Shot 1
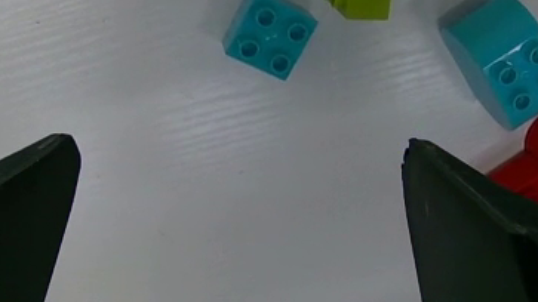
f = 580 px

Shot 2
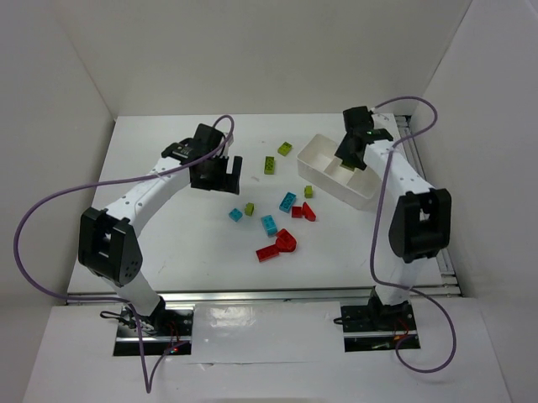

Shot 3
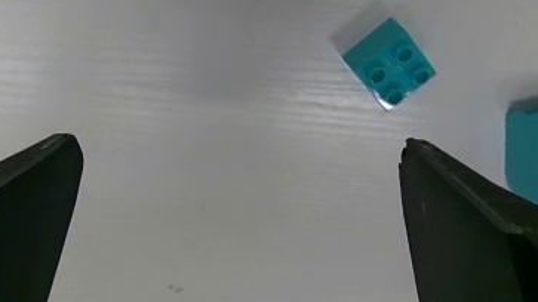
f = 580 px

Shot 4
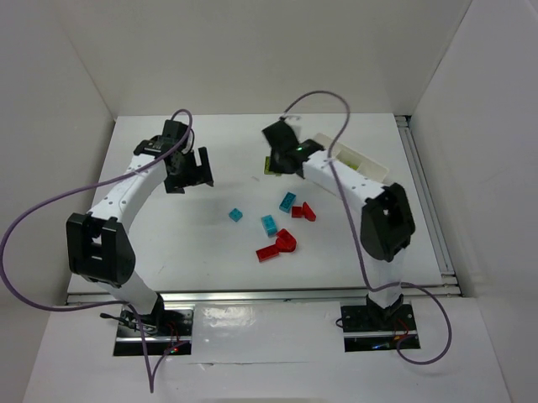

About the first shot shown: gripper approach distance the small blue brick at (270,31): 10 centimetres
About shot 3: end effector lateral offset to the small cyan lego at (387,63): 7 centimetres to the right
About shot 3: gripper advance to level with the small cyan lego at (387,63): 10 centimetres
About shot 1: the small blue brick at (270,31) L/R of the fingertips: Right
